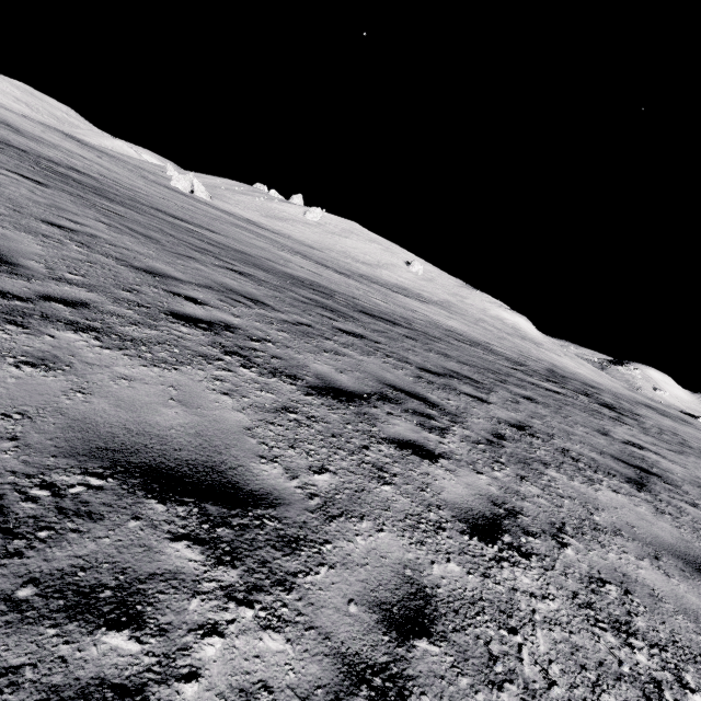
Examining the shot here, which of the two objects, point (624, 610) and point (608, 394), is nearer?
point (624, 610)

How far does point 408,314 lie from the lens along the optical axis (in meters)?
21.3

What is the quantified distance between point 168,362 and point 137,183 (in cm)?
3426

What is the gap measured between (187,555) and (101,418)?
1143 millimetres

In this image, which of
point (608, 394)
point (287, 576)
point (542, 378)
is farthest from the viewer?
point (608, 394)

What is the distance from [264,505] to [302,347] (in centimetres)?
360

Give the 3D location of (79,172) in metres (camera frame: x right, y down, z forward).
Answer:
(-14.71, -9.66, 19.02)

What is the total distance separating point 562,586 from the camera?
2.57m

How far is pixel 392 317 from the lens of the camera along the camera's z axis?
53.1 ft

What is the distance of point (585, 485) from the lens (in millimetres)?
4926

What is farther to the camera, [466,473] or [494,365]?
[494,365]

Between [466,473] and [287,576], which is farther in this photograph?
[466,473]

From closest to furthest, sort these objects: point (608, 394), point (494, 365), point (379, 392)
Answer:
point (379, 392) → point (494, 365) → point (608, 394)

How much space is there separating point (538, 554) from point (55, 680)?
10.0ft

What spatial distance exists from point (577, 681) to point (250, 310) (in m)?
6.00

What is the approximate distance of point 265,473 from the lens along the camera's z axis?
2.38 meters

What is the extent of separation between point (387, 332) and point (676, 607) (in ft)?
28.2

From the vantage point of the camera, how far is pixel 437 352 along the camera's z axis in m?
11.4

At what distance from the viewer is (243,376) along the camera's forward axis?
369cm

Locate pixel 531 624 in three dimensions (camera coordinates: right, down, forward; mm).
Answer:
(1084, 1641, 2096)

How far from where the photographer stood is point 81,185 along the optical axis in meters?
14.0

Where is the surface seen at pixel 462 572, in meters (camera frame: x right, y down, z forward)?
(0.73, 1.44, 2.27)

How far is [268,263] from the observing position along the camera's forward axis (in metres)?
15.8
